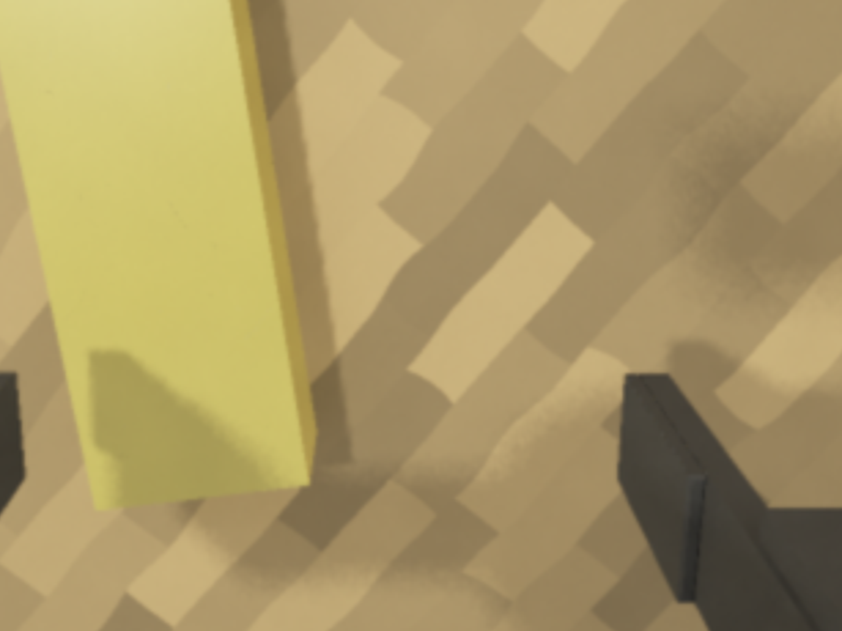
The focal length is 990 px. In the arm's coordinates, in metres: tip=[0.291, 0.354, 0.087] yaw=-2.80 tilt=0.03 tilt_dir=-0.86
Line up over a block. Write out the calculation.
Block: at (154, 198)
Spot straight below the gripper: (335, 318)
Gap right in the picture ≈ -0.032 m
Gap up in the picture ≈ 0.032 m
Picture right, in the arm's axes = (cos(yaw), sin(yaw)) = (cos(-2.80), sin(-2.80)) = (-0.942, -0.335)
Picture up, in the arm's axes = (-sin(yaw), cos(yaw)) = (0.335, -0.942)
Move = gap right × picture right + gap up × picture up = -0.032 × (-0.942, -0.335) + 0.032 × (0.335, -0.942) = (0.041, -0.019) m
Goal = tip + move = (0.291, 0.354) + (0.041, -0.019) = (0.332, 0.335) m
Distance to move = √(0.041² + (-0.019)²) = 0.045 m
Lined up already (within 0.02 m)? 0.045 ≥ 0.02, so no
